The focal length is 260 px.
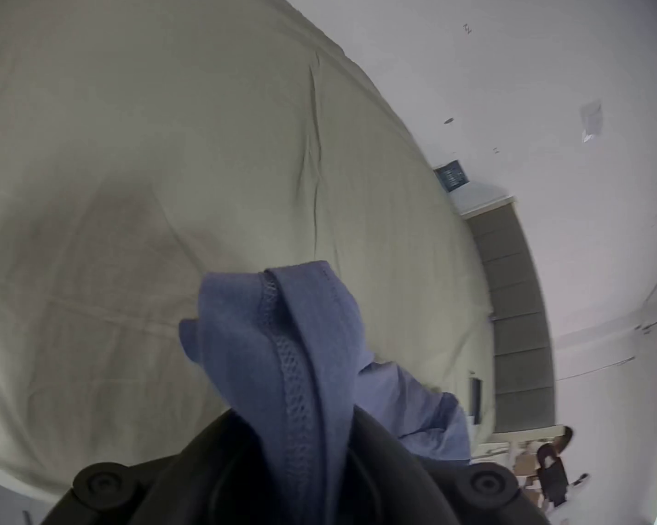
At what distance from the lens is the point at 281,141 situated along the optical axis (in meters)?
0.29

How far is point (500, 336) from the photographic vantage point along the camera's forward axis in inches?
39.28

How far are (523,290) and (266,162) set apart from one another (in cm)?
125.5

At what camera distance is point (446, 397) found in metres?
0.35

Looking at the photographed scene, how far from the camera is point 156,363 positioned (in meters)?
0.14

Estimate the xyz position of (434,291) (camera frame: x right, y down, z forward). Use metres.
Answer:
(0.214, 0.057, 0.503)

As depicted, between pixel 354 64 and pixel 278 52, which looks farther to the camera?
pixel 354 64

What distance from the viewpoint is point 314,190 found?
0.31 m

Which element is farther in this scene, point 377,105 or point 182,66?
point 377,105

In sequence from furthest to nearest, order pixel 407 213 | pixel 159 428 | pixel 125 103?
pixel 407 213 > pixel 125 103 > pixel 159 428

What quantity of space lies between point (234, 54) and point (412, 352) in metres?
0.51

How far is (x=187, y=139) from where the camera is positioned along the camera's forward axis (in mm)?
199

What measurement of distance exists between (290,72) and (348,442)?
0.48 meters

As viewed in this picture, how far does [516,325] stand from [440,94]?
1037 millimetres

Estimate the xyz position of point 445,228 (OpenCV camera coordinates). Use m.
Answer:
(0.345, -0.100, 0.722)

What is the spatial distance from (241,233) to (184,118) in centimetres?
13.0

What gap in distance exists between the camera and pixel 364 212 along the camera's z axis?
37.8 cm

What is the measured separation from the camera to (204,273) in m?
0.18

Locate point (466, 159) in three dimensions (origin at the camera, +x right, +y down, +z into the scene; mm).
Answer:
(711, -517, 1159)

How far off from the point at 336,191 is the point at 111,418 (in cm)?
33.8

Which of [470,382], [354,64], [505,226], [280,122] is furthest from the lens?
[505,226]

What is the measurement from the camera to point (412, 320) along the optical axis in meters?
0.40

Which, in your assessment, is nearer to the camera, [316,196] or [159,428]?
[159,428]
